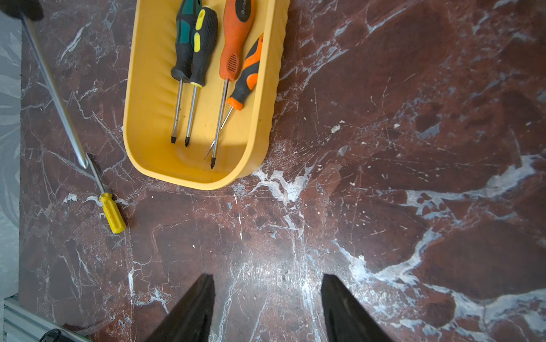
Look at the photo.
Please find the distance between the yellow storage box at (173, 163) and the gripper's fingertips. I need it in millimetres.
Close to 195 millimetres.
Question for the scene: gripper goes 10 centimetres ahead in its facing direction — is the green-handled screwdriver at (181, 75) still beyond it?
Yes
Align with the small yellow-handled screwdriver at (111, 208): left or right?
Left, no doubt.
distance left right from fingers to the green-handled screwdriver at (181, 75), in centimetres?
Roughly 10.9 centimetres to the left for the green-handled screwdriver at (181, 75).
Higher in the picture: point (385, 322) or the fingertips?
In the picture, the fingertips appear higher than point (385, 322).
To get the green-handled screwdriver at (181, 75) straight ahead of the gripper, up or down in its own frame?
In gripper coordinates, pointing straight at the green-handled screwdriver at (181, 75) requires the gripper to move up.
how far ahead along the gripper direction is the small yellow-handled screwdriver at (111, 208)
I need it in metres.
0.183 metres more.
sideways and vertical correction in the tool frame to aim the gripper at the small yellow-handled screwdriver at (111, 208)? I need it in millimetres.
The in-plane displacement from the gripper axis to the small yellow-handled screwdriver at (111, 208) amounts to 247 millimetres to the left and 95 millimetres down.
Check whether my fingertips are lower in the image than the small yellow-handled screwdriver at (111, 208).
Yes.
